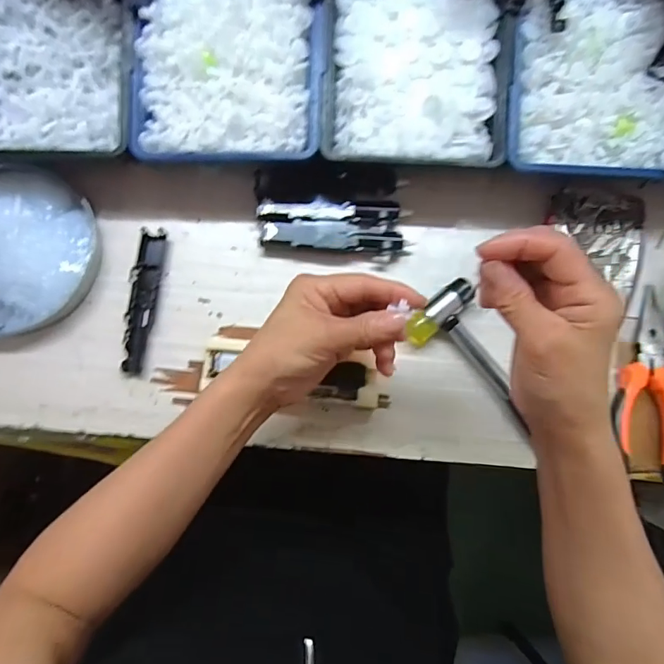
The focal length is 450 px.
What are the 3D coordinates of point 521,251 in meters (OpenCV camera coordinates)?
(0.098, -0.041, 0.237)

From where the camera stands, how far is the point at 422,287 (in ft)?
1.325

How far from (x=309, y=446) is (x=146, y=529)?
0.134m

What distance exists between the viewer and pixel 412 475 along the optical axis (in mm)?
459

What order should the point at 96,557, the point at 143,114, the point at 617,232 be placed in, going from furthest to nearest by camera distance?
the point at 617,232 → the point at 143,114 → the point at 96,557

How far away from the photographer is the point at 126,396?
36.6 centimetres

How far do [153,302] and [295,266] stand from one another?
12.4 cm

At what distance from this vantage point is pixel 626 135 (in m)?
0.359

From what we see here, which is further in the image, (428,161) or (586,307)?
(428,161)

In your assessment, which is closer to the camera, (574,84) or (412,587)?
(574,84)

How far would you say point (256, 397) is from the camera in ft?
0.914

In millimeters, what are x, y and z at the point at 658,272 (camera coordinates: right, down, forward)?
(278, -50, 392)

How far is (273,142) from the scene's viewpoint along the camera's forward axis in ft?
1.157

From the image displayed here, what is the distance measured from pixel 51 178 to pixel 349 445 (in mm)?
339

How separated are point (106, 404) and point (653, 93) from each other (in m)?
0.492

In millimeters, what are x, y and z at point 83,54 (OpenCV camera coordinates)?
(-207, -230, 380)

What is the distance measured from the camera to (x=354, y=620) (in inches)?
16.54

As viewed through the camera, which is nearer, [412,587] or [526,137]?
[526,137]

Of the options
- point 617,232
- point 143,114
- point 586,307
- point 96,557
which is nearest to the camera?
point 586,307

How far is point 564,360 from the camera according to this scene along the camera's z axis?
0.762ft

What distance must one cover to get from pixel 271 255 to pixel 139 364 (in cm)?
14.3

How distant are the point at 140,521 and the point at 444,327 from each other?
0.857ft

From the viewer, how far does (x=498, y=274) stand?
0.244 meters
